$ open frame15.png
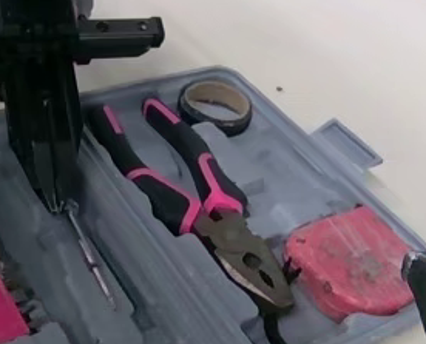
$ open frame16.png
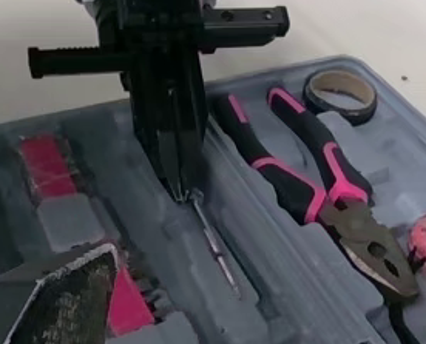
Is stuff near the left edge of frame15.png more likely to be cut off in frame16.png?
no
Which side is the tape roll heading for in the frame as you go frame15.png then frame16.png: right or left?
right
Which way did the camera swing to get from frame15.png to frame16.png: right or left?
left
